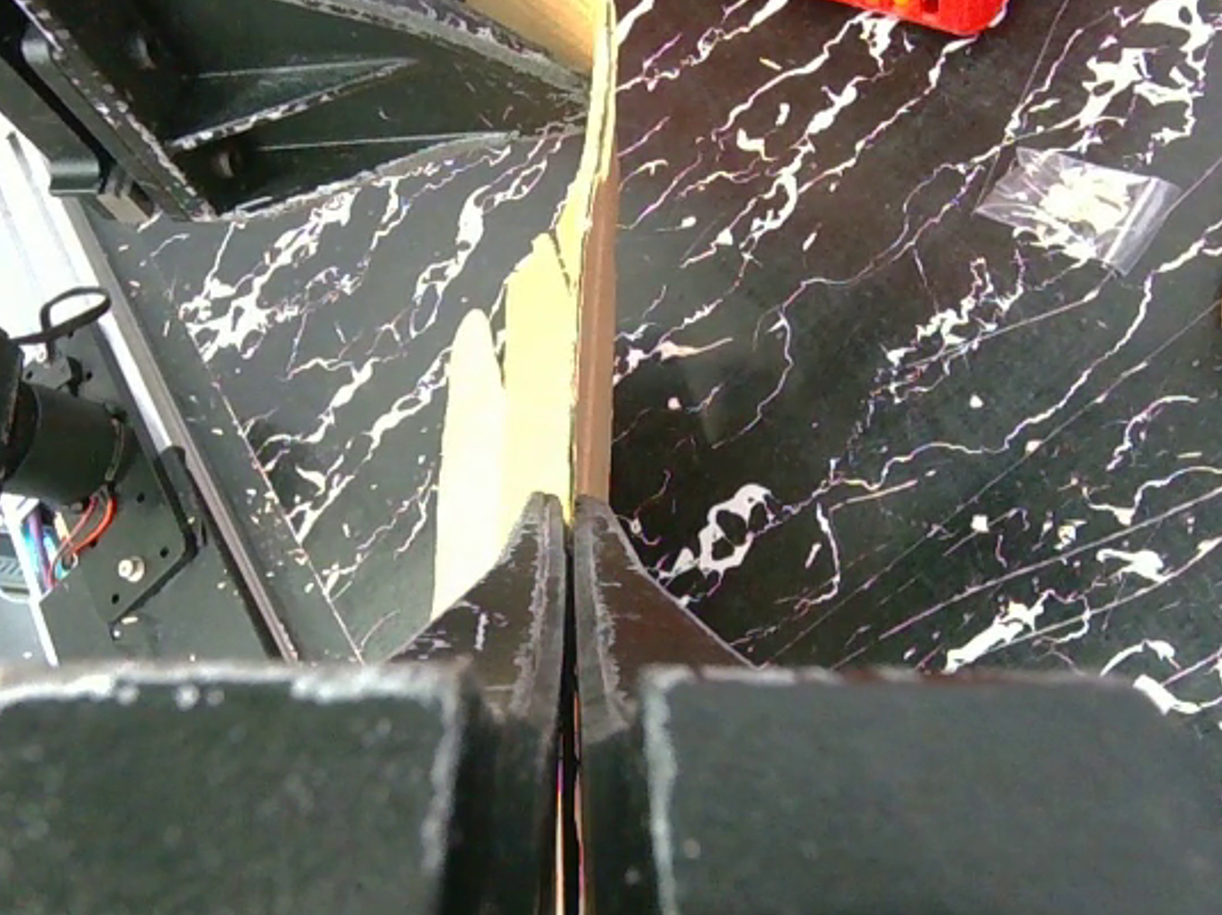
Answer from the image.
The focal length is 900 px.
To grasp the small plastic bag, the gripper must open about 0.036 m.
The distance from the camera to the small plastic bag is 0.353 m.
The longest side of the small plastic bag is approximately 0.062 m.
